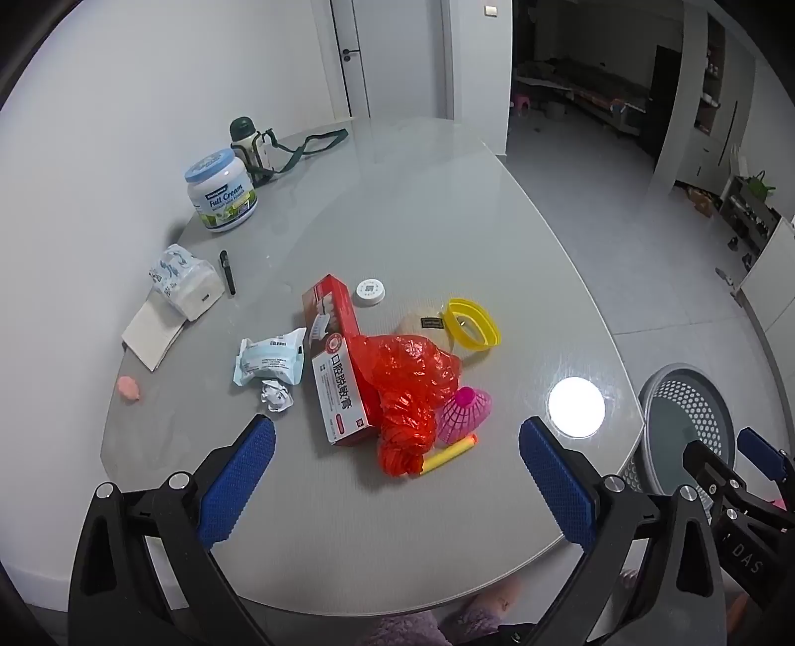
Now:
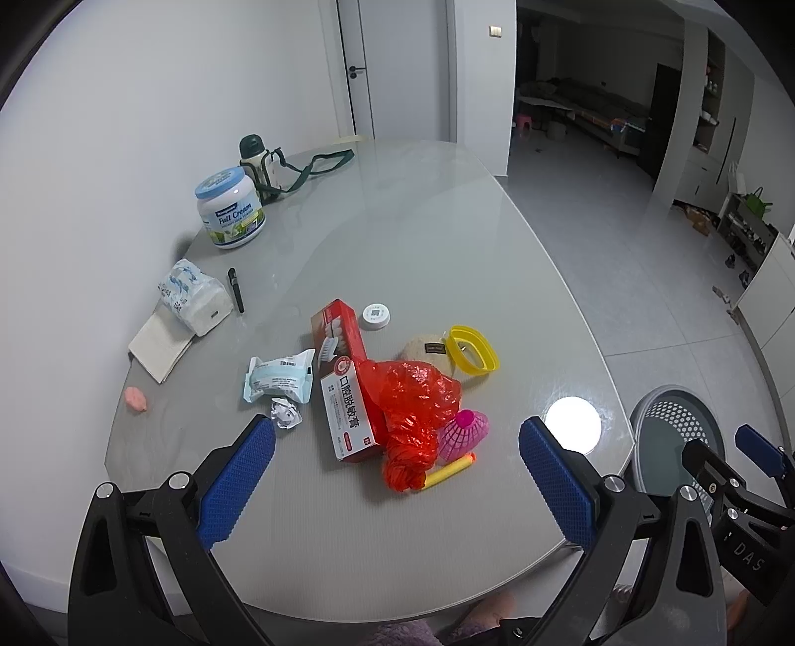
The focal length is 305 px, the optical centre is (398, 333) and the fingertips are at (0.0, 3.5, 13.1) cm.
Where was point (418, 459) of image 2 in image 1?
[415, 442]
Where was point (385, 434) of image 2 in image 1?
[379, 415]
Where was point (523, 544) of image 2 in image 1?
[529, 532]
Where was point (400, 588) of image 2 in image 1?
[399, 580]
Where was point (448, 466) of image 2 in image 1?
[448, 448]
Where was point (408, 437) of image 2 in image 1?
[403, 417]
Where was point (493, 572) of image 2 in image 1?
[500, 557]
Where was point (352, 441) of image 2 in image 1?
[345, 423]
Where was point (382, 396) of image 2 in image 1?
[375, 374]
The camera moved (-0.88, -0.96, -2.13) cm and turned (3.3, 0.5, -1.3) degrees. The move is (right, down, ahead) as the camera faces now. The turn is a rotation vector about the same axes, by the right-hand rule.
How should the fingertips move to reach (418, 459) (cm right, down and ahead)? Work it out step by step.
Match in image 1: (415, 442)
Lens distortion: small
Without the rotation = (415, 442) rotated by (-3.3, -0.5, 1.3) degrees = (410, 463)
Shift in x = 410 - 418 = -8 px, too small to triangulate
Depth ≈ 26.6 cm
Right of the camera ≈ 1.9 cm
Down from the camera ≈ 11.8 cm
Offset = (right, down, depth) - fingertips = (1.9, 11.8, 26.6) - (0.0, 3.5, 13.1) = (1.9, 8.3, 13.5) cm
Would closing now pinch that exact spot? no
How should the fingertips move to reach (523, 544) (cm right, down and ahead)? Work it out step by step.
Match in image 1: (529, 532)
Lens distortion: too large to triangulate
Depth ≈ 25.4 cm
Right of the camera ≈ 13.7 cm
Down from the camera ≈ 23.1 cm
Offset = (right, down, depth) - fingertips = (13.7, 23.1, 25.4) - (0.0, 3.5, 13.1) = (13.7, 19.6, 12.3) cm
Would closing now pinch that exact spot? no
